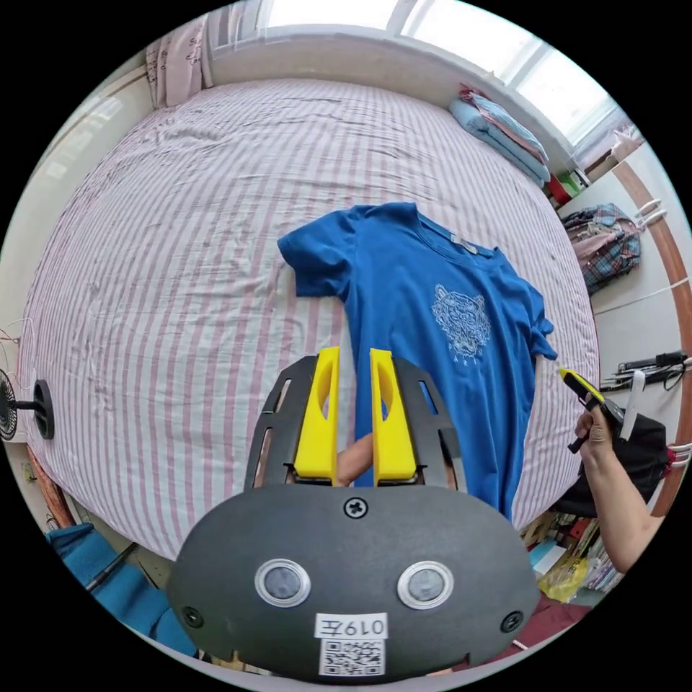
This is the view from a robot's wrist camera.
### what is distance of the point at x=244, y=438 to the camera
26.3 cm.

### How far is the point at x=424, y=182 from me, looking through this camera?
40.5 cm.

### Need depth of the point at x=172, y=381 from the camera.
25.2 cm.

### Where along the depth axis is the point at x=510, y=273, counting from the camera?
39.5 cm.

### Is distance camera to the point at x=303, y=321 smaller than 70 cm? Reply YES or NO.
YES.

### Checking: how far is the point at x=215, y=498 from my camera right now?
23.6 cm.

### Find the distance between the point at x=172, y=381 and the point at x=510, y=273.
75.2 cm.

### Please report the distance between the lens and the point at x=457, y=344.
33.9 cm.

